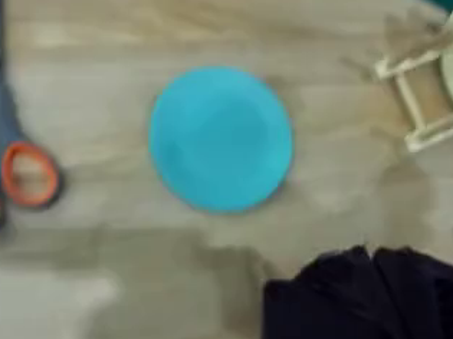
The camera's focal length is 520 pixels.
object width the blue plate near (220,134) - 11.4 cm.
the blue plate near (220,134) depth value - 41.4 cm.
